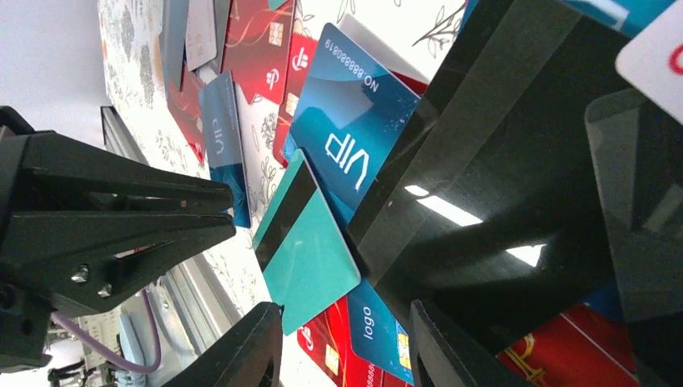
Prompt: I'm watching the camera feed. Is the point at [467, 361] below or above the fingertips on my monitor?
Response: below

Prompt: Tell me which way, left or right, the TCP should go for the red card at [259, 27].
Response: left

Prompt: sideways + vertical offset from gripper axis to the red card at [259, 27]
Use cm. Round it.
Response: 4 cm left, then 7 cm up

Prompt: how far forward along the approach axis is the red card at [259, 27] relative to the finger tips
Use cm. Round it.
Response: 10 cm

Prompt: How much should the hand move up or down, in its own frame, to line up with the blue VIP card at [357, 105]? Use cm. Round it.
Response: 5 cm up

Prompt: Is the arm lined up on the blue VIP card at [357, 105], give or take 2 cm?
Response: no

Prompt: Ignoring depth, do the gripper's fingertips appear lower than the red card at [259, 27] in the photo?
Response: yes

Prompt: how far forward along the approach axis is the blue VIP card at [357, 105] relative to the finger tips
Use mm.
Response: 35 mm

